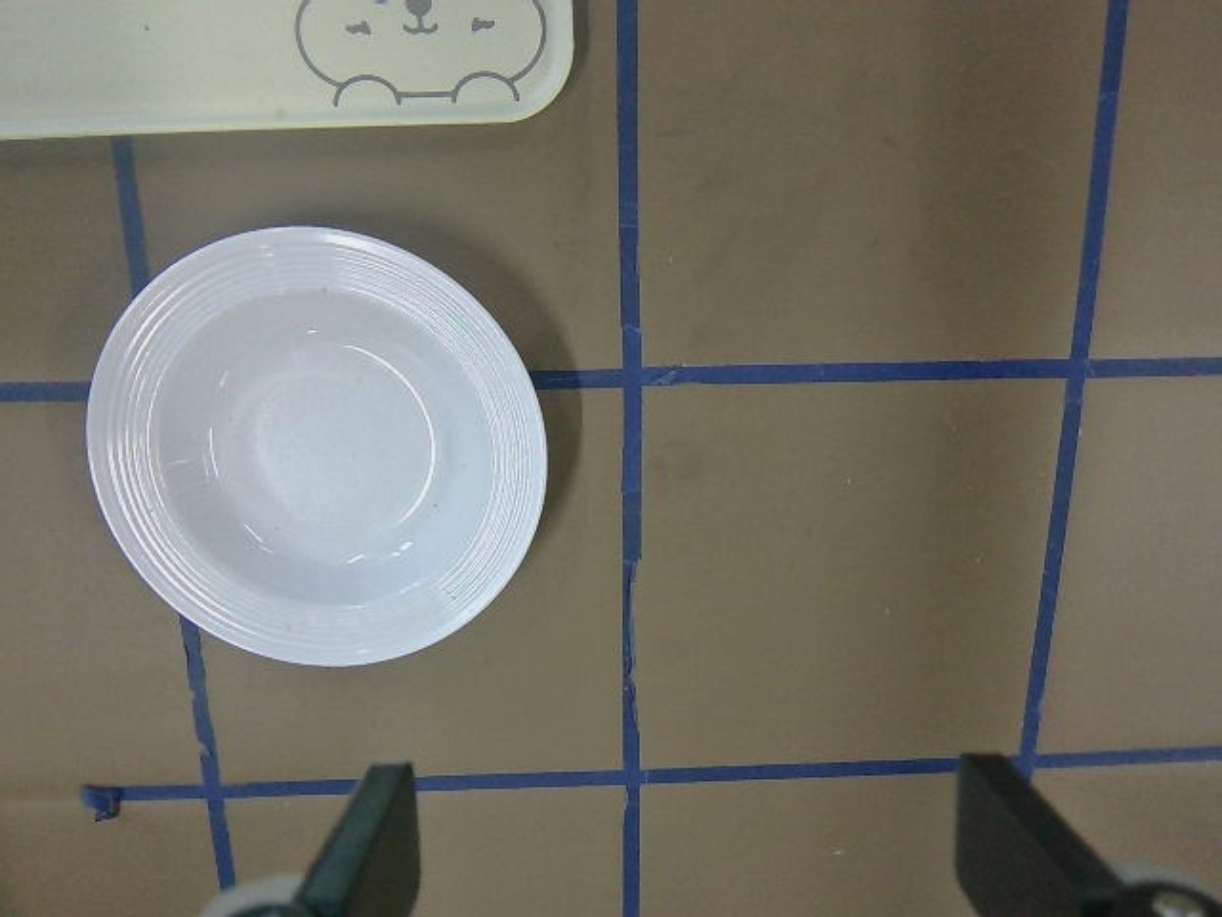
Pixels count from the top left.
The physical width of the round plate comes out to 220 mm.
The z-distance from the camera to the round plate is 461 mm.
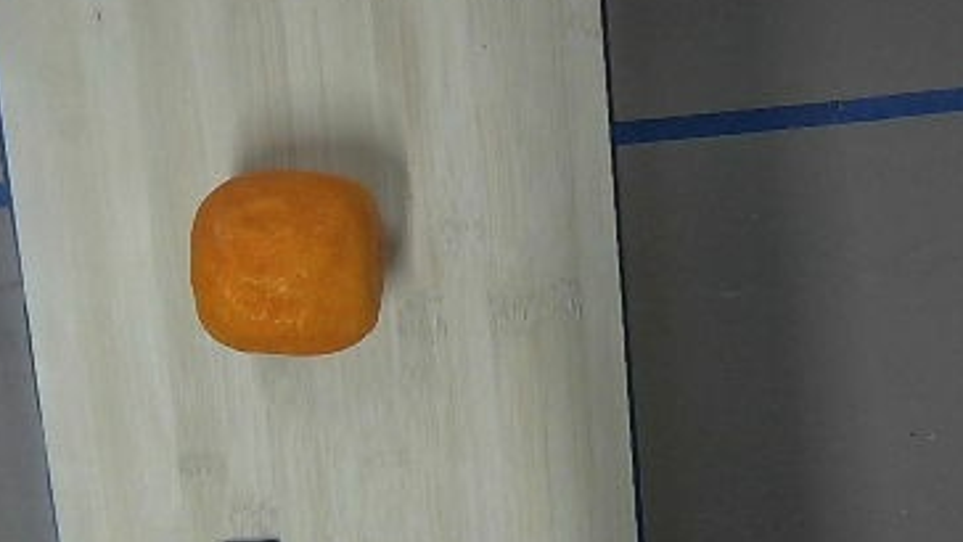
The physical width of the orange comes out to 67 mm.
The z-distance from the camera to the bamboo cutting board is 511 mm.
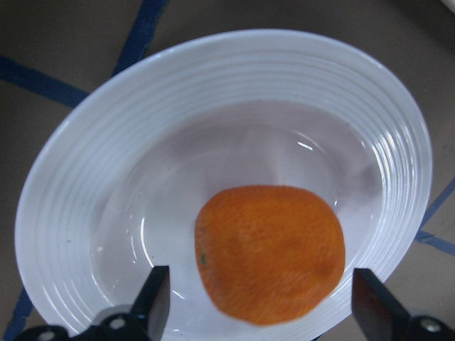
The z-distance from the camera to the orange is 159 mm.
